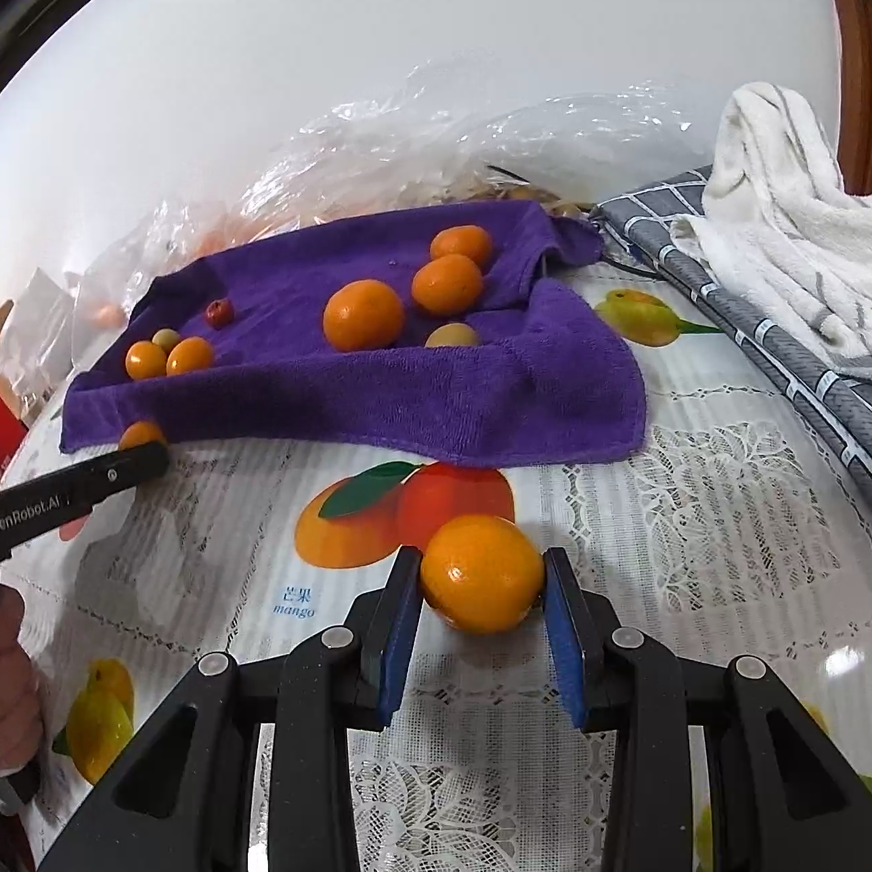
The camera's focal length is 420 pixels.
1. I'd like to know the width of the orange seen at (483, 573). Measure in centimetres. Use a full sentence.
To grasp the orange seen at (483, 573), the gripper must open about 3.3 cm.
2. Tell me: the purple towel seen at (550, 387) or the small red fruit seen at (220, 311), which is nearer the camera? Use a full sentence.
Of the purple towel seen at (550, 387) and the small red fruit seen at (220, 311), the camera is closer to the purple towel.
